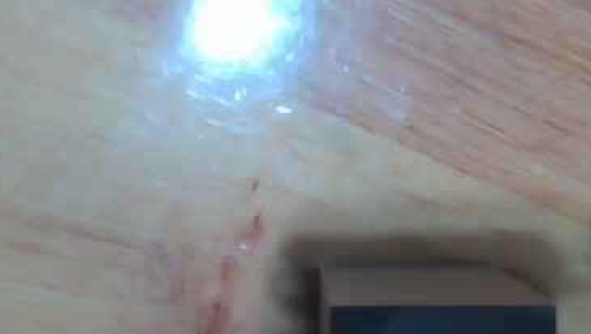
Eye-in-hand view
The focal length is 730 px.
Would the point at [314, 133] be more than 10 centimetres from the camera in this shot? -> Yes
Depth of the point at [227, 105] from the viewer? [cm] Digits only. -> 24.5
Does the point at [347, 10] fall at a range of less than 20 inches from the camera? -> Yes
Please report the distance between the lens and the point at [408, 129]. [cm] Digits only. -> 24.7
